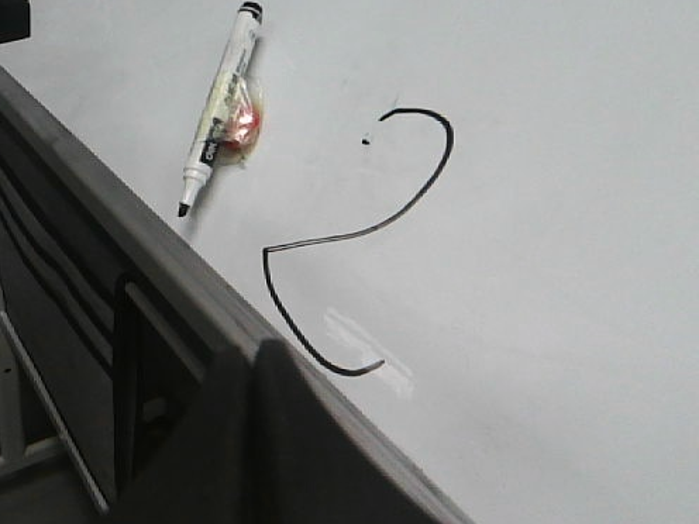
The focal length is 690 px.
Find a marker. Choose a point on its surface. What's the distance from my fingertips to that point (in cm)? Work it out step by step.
Where the fingertips would meet: pixel (257, 395), depth ≈ 11.7 cm
Marker: pixel (237, 54), depth ≈ 39.2 cm
Forward = object depth − fingertip depth = 39.2 − 11.7 = 27.5 cm
Right of the fingertips ≈ -1.0 cm
Down from the fingertips ≈ -11.9 cm
Distance = √(forward² + right² + down²) = √(27.5² + (-1.0)² + (-11.9)²) = 30.0 cm
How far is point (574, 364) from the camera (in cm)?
23.7
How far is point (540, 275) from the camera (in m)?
0.26
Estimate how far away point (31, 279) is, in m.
0.78
